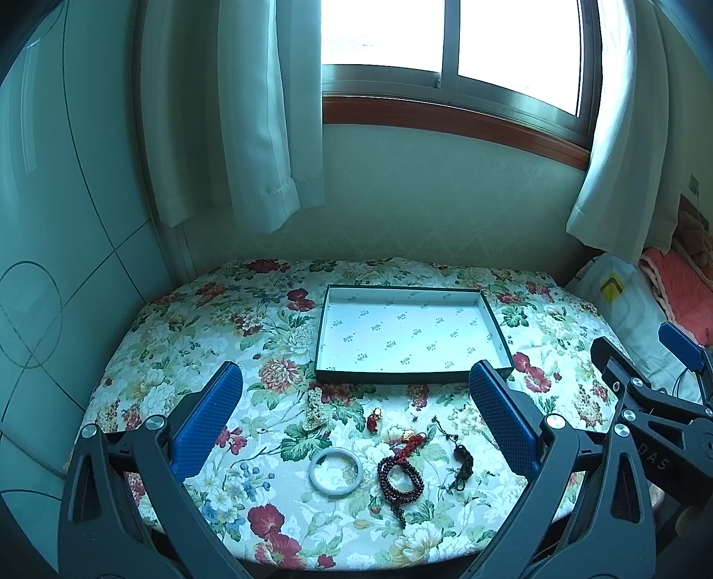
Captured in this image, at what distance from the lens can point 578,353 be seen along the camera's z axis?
441mm

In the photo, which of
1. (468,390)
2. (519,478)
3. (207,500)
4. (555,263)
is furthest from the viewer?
(555,263)

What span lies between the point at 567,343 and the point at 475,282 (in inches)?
11.35

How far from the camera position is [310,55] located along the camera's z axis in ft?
1.292

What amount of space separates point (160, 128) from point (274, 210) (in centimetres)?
34.9

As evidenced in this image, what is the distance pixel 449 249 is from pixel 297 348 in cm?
52.5

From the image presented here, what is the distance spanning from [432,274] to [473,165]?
0.311 meters

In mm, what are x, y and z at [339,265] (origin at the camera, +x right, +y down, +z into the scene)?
(-42, -59, 709)

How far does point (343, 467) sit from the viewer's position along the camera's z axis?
30.4 cm

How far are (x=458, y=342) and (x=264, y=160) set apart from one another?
19.21 inches

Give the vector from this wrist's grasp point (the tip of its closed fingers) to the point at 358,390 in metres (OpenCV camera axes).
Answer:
(0.004, 0.124, 0.275)

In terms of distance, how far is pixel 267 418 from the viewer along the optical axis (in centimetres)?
35.7

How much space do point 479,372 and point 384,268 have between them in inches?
22.83

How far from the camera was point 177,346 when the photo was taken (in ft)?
1.464

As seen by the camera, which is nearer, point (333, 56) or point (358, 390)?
point (358, 390)

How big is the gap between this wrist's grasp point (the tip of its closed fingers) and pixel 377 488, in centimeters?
26.8

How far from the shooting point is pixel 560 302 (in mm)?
587

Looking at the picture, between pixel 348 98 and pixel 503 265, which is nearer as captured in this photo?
pixel 348 98

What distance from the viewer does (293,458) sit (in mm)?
310

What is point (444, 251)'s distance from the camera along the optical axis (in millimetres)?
766

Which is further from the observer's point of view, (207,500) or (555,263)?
(555,263)

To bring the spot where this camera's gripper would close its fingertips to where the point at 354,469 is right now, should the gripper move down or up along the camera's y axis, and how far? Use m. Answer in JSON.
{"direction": "down", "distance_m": 0.203}

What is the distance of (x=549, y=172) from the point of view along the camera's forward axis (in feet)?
1.996

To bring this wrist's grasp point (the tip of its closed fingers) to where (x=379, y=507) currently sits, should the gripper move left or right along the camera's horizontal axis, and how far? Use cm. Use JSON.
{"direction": "right", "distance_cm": 2.9}

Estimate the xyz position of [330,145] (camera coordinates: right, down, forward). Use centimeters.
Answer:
(-6.1, -34.4, 59.8)

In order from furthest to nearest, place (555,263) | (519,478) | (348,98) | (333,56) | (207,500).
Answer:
(555,263) → (333,56) → (348,98) → (519,478) → (207,500)

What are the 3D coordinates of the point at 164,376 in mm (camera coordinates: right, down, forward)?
(-346, 159, 388)
